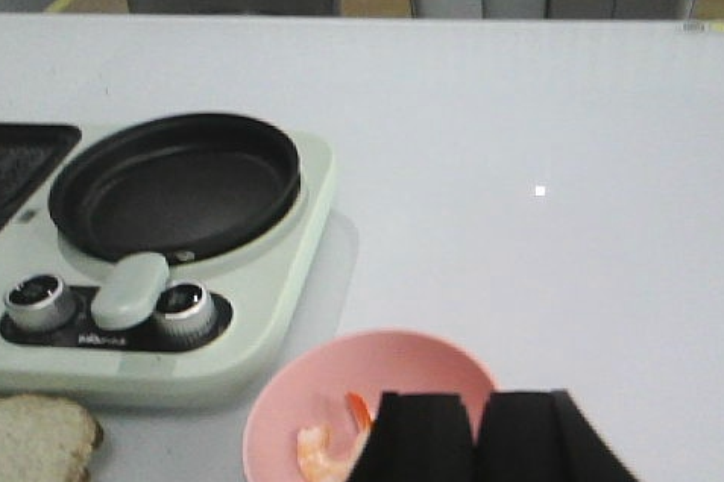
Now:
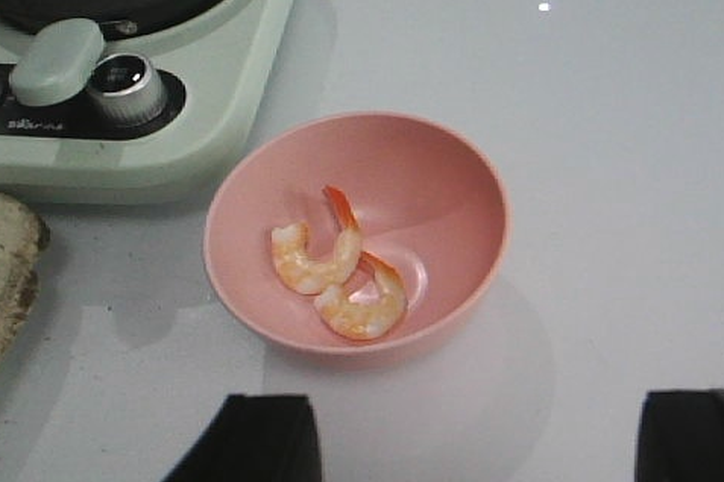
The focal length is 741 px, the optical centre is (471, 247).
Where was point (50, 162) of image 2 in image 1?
[114, 373]
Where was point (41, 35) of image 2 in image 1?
[119, 268]
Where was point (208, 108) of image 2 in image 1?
[251, 325]
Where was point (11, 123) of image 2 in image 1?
[81, 338]
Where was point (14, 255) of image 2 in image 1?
[73, 454]
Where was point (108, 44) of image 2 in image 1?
[170, 271]
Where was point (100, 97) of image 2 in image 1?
[162, 318]
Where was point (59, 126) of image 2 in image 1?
[122, 341]
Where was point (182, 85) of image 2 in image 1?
[230, 305]
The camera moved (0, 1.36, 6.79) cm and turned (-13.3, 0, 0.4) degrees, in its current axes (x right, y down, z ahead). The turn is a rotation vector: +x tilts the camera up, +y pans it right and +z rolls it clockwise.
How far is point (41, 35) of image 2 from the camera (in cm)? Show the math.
Match in image 1: (119, 268)
Lens distortion: small
Corrected for the turn = (119, 268) rotated by (13.3, 0, -0.4) degrees = (111, 96)
Disparity in x = 111 - 41 = 70 px
Pixels from centre = 111 - 471 = -360 px
Depth = (focal length * move right - pixels from centre * move ahead) / disparity = (741 * 0 - (-360) * 6.79) / 70 = (0 - (-2444.4)) / 70 = 2444.4 / 70 = 34.9 cm
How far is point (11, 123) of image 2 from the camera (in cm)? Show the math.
Match in image 1: (81, 338)
Lens distortion: small
Corrected for the turn = (81, 338) rotated by (13.3, 0, -0.4) degrees = (82, 168)
Disparity in x = 82 - 11 = 71 px
Pixels from centre = 82 - 471 = -389 px
Depth = (focal length * move right - pixels from centre * move ahead) / disparity = (741 * 0 - (-389) * 6.79) / 71 = (0 - (-2641.31)) / 71 = 2641.31 / 71 = 37.2 cm
